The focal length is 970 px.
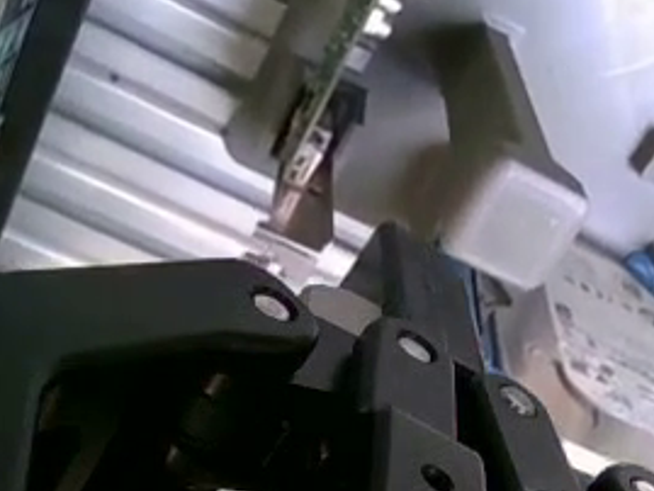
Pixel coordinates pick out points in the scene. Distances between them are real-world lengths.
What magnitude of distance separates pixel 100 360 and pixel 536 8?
0.937ft

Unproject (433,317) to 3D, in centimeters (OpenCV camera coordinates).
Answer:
(1.6, 1.1, 14.0)

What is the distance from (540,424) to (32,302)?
6.4 cm

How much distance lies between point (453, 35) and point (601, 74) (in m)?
0.057

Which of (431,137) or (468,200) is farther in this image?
(431,137)

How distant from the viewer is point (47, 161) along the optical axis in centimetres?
38.6

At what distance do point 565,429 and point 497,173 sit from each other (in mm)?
79

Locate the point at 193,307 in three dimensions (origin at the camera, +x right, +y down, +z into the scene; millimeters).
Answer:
(-15, 7, 106)

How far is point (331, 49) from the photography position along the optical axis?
30.7 cm

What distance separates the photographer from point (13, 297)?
0.091 m

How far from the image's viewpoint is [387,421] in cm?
9.6

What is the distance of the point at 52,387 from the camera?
0.284 feet

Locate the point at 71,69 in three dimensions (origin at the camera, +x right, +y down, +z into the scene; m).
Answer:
(-0.095, -0.065, 0.368)

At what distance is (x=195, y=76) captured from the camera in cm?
36.8

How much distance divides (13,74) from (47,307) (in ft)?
0.908

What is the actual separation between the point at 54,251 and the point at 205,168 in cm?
7.5

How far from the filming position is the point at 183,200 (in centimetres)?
39.3

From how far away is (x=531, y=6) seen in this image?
13.52 inches

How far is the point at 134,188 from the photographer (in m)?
0.392
